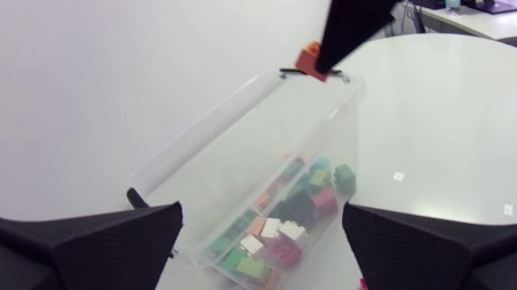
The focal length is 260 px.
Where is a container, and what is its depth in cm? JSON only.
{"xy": [255, 168], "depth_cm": 42.1}
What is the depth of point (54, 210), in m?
0.422
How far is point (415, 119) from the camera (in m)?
0.455
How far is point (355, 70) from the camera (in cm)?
70.9
